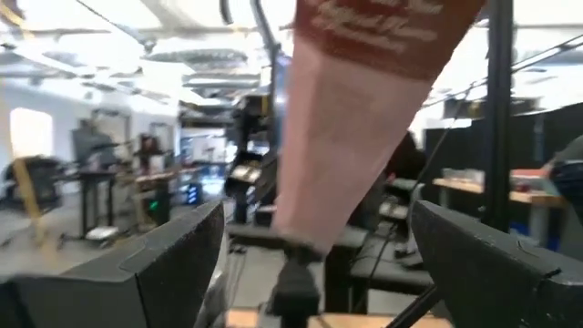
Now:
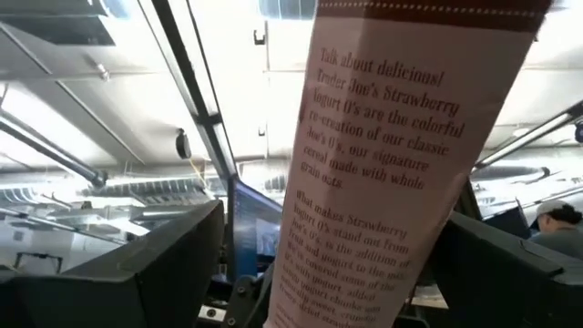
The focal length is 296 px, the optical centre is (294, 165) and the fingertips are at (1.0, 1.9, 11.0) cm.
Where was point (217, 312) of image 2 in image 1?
[253, 175]
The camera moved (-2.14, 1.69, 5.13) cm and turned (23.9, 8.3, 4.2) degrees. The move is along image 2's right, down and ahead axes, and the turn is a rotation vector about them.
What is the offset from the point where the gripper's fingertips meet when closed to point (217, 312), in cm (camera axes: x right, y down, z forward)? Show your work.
In image 1: (253, 175)
Lens distortion: small, but the shift is too small to rely on once the turn is undone
Depth by eye ≈ 23.4 cm
Right of the camera = (x - centre x) × depth / focal length = (217 - 294) × 23.4 / 296 = -6.1 cm
Down from the camera = (y - centre y) × depth / focal length = (312 - 165) × 23.4 / 296 = 11.6 cm
Offset = (right, down, depth) - fingertips = (-6.1, 11.6, 23.4) - (1.0, 1.9, 11.0) = (-7.1, 9.7, 12.4) cm
Between the fingers? no
